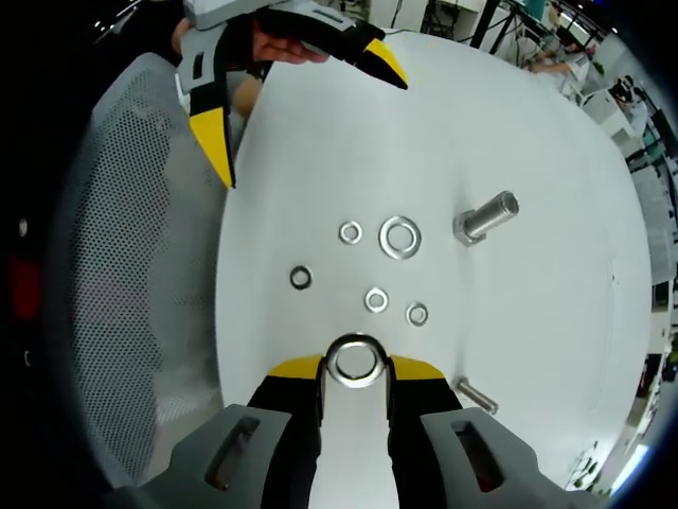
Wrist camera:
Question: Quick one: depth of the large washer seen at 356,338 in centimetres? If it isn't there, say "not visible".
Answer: 12.6

